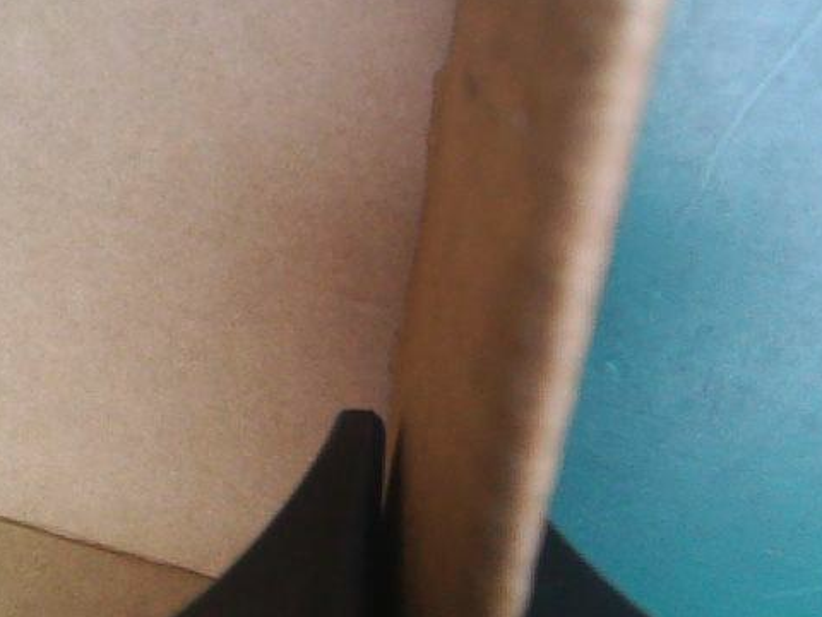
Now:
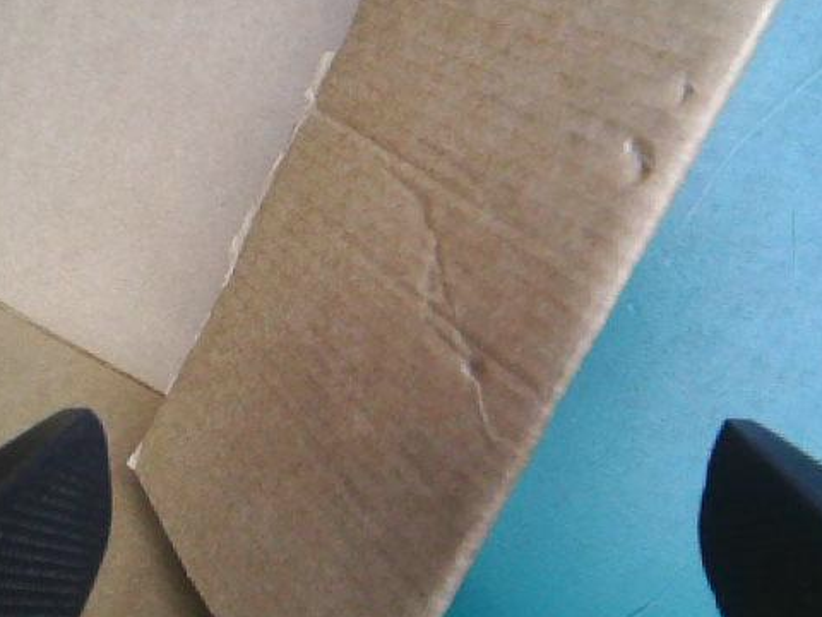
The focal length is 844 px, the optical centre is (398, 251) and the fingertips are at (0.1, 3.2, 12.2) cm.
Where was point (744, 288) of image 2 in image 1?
[781, 320]
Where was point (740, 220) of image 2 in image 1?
[765, 218]
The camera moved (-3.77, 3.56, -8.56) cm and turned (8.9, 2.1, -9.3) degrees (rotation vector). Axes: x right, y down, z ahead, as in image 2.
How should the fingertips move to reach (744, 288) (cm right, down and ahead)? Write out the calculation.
Match in image 1: (781, 320)
Lens distortion: small
With the camera's turn undone = (781, 320) rotated by (-8.9, -2.1, 9.3) degrees = (728, 512)
Disparity in y = 512 − 288 = 224 px
Pixels from centre = 512 − 251 = 261 px
Depth = (focal length × move down − pixels from centre × move ahead) ÷ disparity = (844 × 3.56 − 261 × (-8.56)) ÷ 224 = (3004.64 − (-2234.16)) ÷ 224 = 5238.8 ÷ 224 = 23.4 cm
Right of the camera = (x − centre x) × depth ÷ focal length = (744 − 398) × 23.4 ÷ 844 = 9.6 cm
Down from the camera = (y − centre y) × depth ÷ focal length = (288 − 251) × 23.4 ÷ 844 = 1.0 cm
From the fingertips = (right, down, depth) − fingertips = (9.6, 1.0, 23.4) − (0.1, 3.2, 12.2) = (9.5, -2.2, 11.2) cm
Would closing now pinch that exact spot? no
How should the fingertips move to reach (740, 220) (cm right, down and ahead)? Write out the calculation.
Match in image 1: (765, 218)
Lens distortion: small
With the camera's turn undone = (765, 218) rotated by (-8.9, -2.1, 9.3) degrees = (723, 406)
Disparity in y = 406 − 220 = 186 px
Pixels from centre = 406 − 251 = 155 px
Depth = (focal length × move down − pixels from centre × move ahead) ÷ disparity = (844 × 3.56 − 155 × (-8.56)) ÷ 186 = (3004.64 − (-1326.8)) ÷ 186 = 4331.44 ÷ 186 = 23.3 cm
Right of the camera = (x − centre x) × depth ÷ focal length = (740 − 398) × 23.3 ÷ 844 = 9.4 cm
Down from the camera = (y − centre y) × depth ÷ focal length = (220 − 251) × 23.3 ÷ 844 = -0.9 cm
From the fingertips = (right, down, depth) − fingertips = (9.4, -0.9, 23.3) − (0.1, 3.2, 12.2) = (9.3, -4.1, 11.1) cm
Would closing now pinch that exact spot? no
